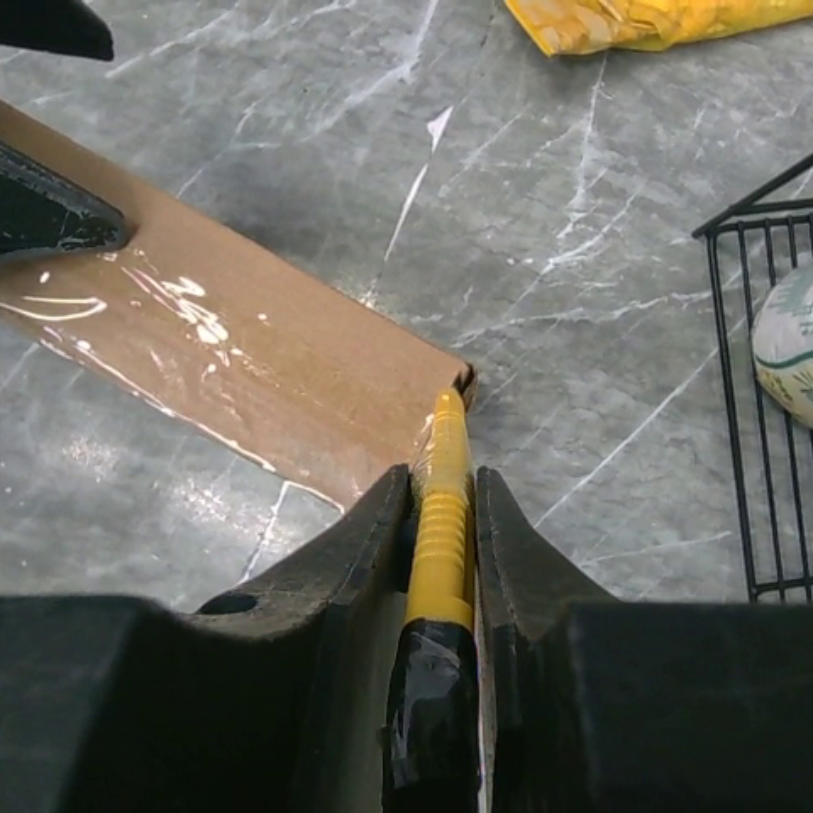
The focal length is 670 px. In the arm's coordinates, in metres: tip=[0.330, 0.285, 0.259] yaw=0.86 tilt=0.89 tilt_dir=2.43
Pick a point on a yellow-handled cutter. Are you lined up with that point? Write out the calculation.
Yellow-handled cutter: at (441, 508)
Going straight down, the gripper lands at: (441, 485)
Error right in the image ≈ 0.001 m
Error up in the image ≈ -0.002 m
Image right, in the arm's axes = (cos(yaw), sin(yaw)) = (cos(0.86), sin(0.86)) = (0.652, 0.758)
Image up, in the arm's axes = (-sin(yaw), cos(yaw)) = (-0.758, 0.652)
Move = error right × image right + error up × image up = 0.001 × (0.652, 0.758) + (-0.002) × (-0.758, 0.652) = (0.002, -0.001) m
Goal = tip + move = (0.330, 0.285) + (0.002, -0.001) = (0.332, 0.284) m
Distance to move = √(0.002² + (-0.001)²) = 0.002 m
Lined up (within 0.02 m)? 0.002 < 0.02, so yes
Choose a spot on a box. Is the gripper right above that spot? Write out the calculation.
Box: at (249, 356)
Going straight down, the gripper lands at: (441, 485)
Error right in the image ≈ -0.062 m
Error up in the image ≈ 0.034 m
Image right, in the arm's axes = (cos(yaw), sin(yaw)) = (cos(0.86), sin(0.86)) = (0.652, 0.758)
Image up, in the arm's axes = (-sin(yaw), cos(yaw)) = (-0.758, 0.652)
Move = error right × image right + error up × image up = -0.062 × (0.652, 0.758) + 0.034 × (-0.758, 0.652) = (-0.066, -0.025) m
Goal = tip + move = (0.330, 0.285) + (-0.066, -0.025) = (0.264, 0.260) m
Distance to move = √((-0.066)² + (-0.025)²) = 0.071 m
Lined up (within 0.02 m)? 0.071 ≥ 0.02, so no
